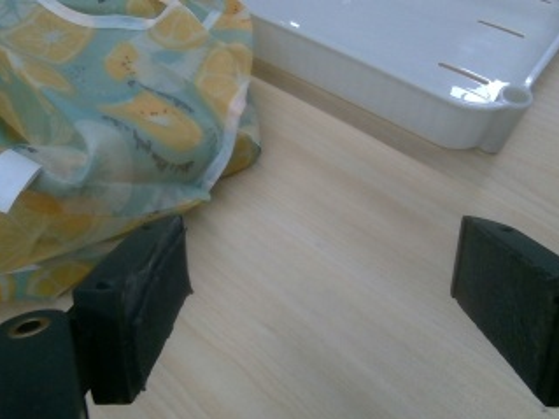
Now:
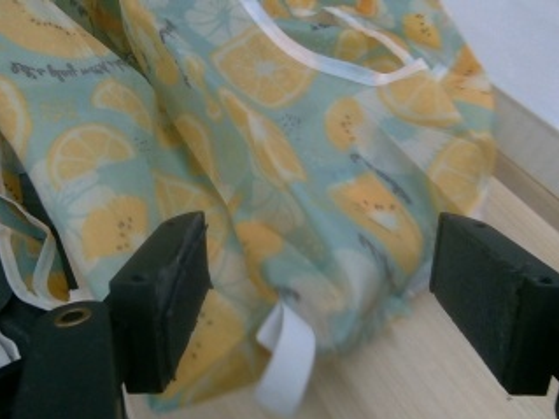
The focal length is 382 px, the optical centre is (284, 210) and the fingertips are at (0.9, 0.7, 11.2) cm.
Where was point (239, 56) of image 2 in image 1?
[28, 32]
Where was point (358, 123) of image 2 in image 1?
[135, 60]
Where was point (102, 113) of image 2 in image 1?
out of view
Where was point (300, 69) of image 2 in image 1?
[81, 30]
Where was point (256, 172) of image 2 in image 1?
[47, 111]
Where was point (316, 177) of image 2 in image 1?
[96, 102]
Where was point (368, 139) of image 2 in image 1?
[147, 70]
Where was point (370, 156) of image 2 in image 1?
[152, 83]
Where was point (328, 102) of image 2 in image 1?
[108, 50]
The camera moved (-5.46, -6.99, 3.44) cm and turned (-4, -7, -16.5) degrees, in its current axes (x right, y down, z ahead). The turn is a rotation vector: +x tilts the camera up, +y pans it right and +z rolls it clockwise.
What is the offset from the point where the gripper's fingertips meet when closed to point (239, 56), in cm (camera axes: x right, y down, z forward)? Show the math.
Same point in image 1: (28, 32)
Lens distortion: small
Without the rotation = (28, 32) rotated by (4, 7, 16.5) degrees = (143, -47)
Parallax in y = -47 - 56 = -103 px
Pixels from centre = -47 - 210 = -257 px
Depth = (focal length × move down - pixels from centre × move ahead) / parallax = (382 × (-6.99) - (-257) × 3.44) / (-103) = (-2670.18 - (-884.08)) / (-103) = -1786.1 / (-103) = 17.3 cm
Right of the camera = (x - centre x) × depth / focal length = (239 - 284) × 17.3 / 382 = -2.0 cm
Down from the camera = (y - centre y) × depth / focal length = (56 - 210) × 17.3 / 382 = -7.0 cm
Offset = (right, down, depth) - fingertips = (-2.0, -7.0, 17.3) - (0.9, 0.7, 11.2) = (-2.9, -7.7, 6.1) cm
Between the fingers? no
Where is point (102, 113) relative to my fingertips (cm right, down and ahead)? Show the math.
Same point in image 1: out of view, so can't triangulate
Depth by eye ≈ 16.1 cm
Right of the camera = (x - centre x) × depth / focal length = (102 - 284) × 16.1 / 382 = -7.7 cm
Down from the camera = (y - centre y) × depth / focal length = (113 - 210) × 16.1 / 382 = -4.1 cm
Offset = (right, down, depth) - fingertips = (-7.7, -4.1, 16.1) - (0.9, 0.7, 11.2) = (-8.6, -4.8, 4.9) cm
Between the fingers? no
